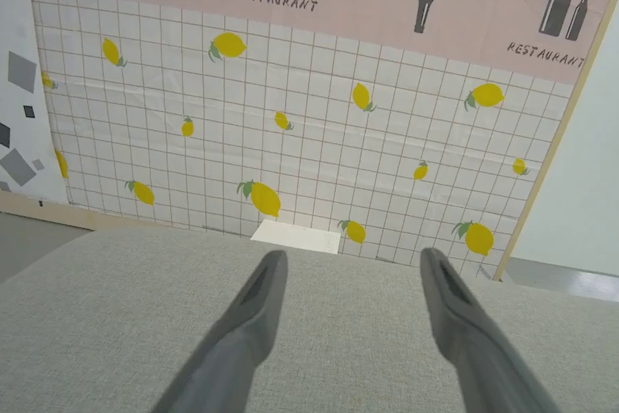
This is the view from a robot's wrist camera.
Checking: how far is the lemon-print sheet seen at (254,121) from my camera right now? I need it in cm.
81.1
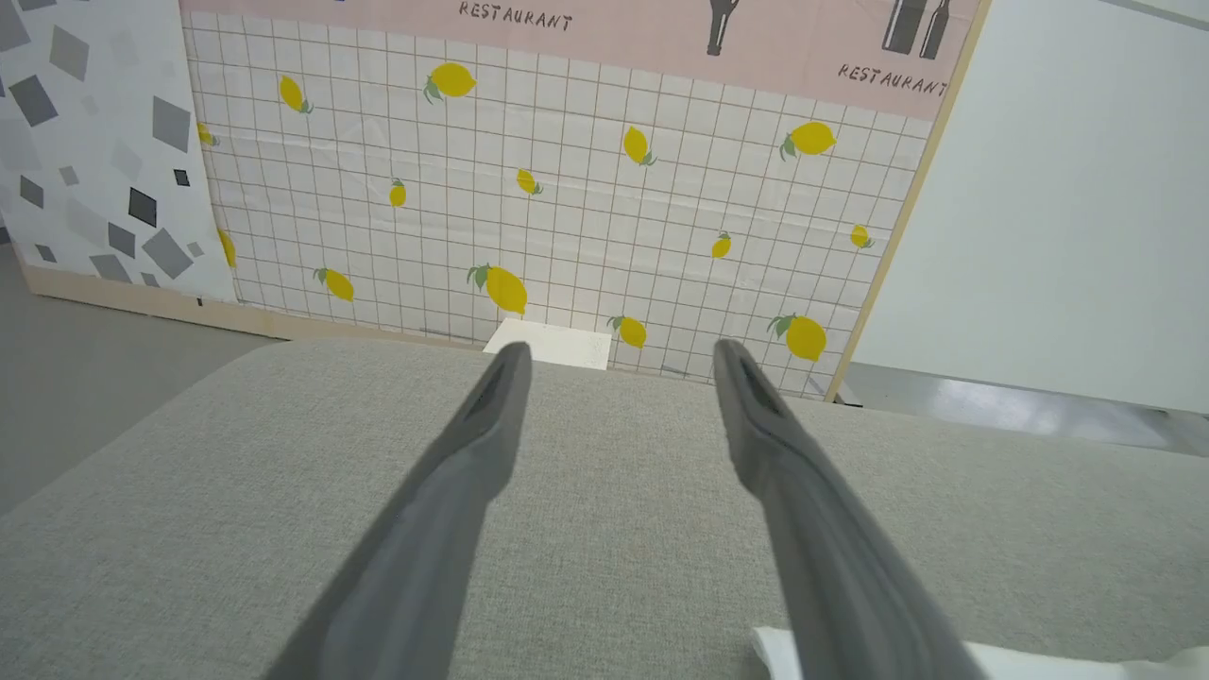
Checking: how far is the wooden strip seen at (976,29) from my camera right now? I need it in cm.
64.8
